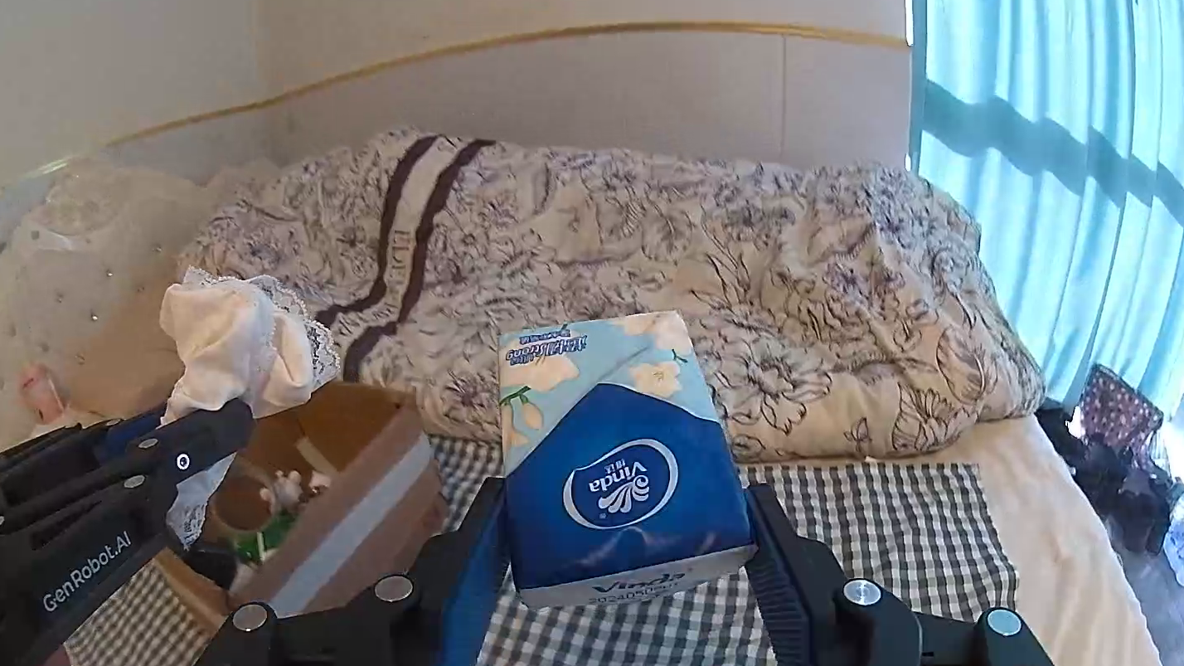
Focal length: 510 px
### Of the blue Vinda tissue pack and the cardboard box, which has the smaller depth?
The blue Vinda tissue pack.

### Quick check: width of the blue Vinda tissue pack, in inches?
1.9 inches.

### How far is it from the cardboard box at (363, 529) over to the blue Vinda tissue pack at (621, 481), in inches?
14.3 inches.

